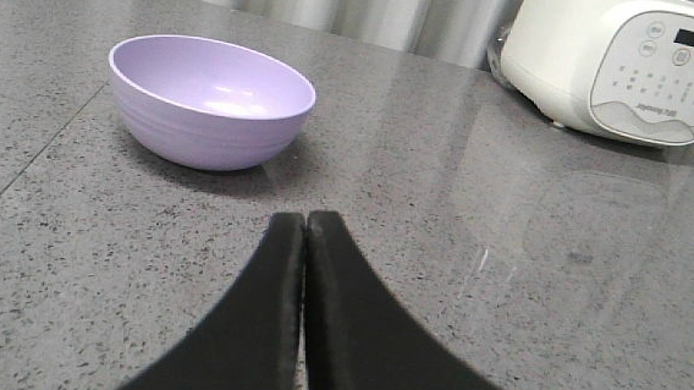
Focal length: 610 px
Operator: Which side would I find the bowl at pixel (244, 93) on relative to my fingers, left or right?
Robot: left
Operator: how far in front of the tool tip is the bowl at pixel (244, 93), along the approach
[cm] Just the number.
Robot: 33.0
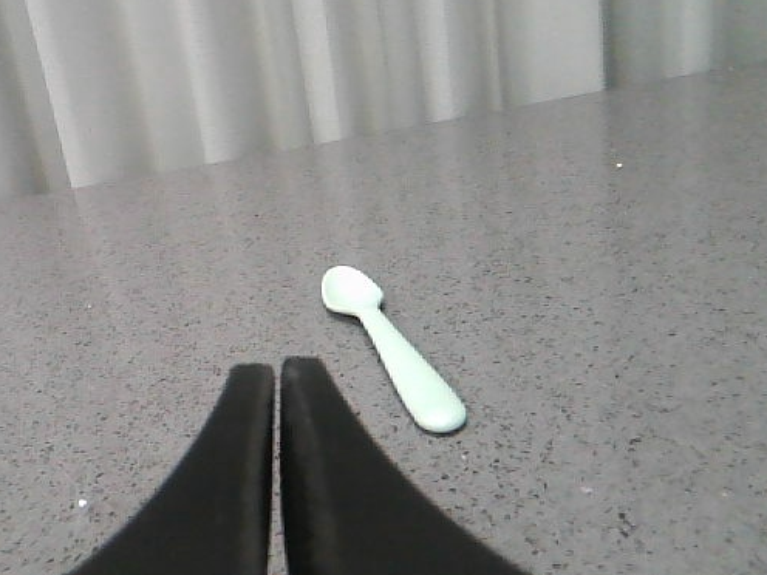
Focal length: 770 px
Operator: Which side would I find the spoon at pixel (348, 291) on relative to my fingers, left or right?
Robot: right
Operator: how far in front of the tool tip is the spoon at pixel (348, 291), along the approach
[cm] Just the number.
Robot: 29.2
